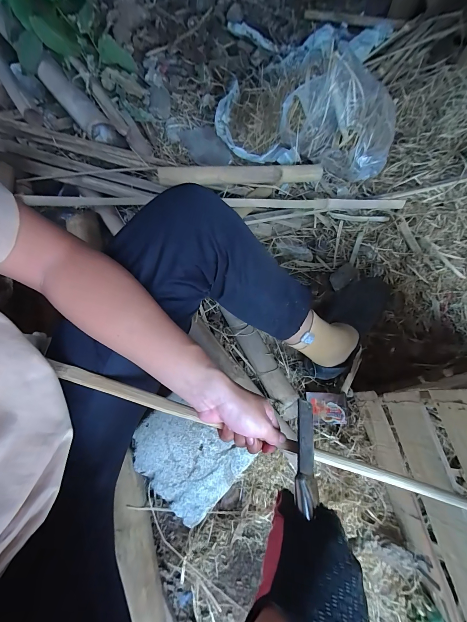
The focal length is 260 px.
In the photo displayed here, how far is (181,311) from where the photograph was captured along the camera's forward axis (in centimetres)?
37.6

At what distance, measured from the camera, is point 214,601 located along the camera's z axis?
0.48 metres

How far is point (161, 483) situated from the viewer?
1.467 feet

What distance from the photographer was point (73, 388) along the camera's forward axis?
0.34m

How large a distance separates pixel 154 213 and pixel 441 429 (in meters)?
0.49

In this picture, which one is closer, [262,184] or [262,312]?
[262,312]

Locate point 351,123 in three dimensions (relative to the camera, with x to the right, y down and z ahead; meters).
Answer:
(0.283, -0.450, 0.630)

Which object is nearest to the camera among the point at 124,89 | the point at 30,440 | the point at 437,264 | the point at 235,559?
the point at 30,440

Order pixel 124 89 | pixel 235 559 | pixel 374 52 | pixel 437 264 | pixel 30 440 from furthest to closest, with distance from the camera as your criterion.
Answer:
1. pixel 374 52
2. pixel 124 89
3. pixel 437 264
4. pixel 235 559
5. pixel 30 440

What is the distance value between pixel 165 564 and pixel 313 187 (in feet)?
3.13

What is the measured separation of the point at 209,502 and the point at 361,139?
2.830 ft

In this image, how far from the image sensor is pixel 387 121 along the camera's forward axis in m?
0.64

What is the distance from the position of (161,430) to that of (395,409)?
1.340 ft

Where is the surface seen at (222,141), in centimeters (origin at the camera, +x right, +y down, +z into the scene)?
(-3.3, -52.6, 81.3)

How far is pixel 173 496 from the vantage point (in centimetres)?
44.6

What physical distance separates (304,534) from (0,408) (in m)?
0.32

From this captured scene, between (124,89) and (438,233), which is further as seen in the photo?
(124,89)

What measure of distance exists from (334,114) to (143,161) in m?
0.50

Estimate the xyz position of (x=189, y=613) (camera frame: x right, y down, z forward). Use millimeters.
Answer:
(-79, 542, 470)

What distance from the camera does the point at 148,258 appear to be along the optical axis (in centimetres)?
32.1

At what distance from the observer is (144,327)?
0.976ft

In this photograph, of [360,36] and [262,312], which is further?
[360,36]

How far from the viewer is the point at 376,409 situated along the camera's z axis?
1.725ft
